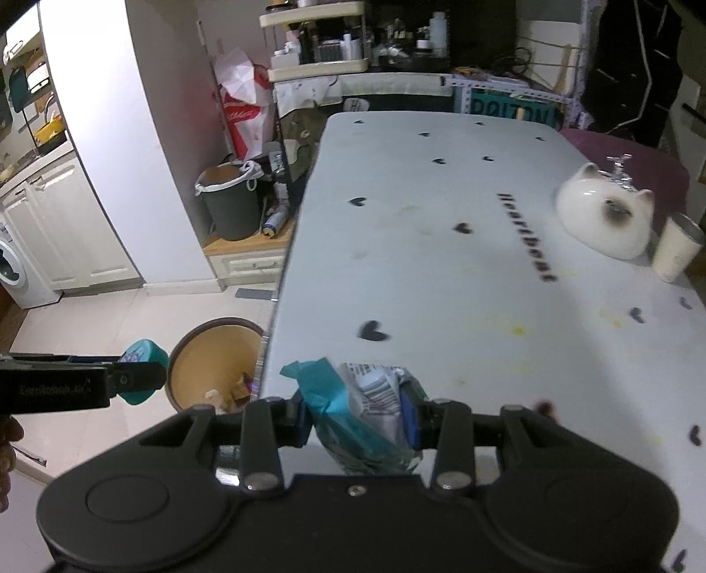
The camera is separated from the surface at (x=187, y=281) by 139.8 cm.
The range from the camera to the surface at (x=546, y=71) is 82.8 cm.
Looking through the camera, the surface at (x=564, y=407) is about 27.2 cm away.
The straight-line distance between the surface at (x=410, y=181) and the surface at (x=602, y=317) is 38.6 cm.
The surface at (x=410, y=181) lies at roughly 55.1 cm from the camera.
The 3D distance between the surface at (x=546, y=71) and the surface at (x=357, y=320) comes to 120.2 cm.
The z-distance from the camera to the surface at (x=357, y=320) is 35.8 cm.
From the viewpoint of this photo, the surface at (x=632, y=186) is 35.6 cm away.
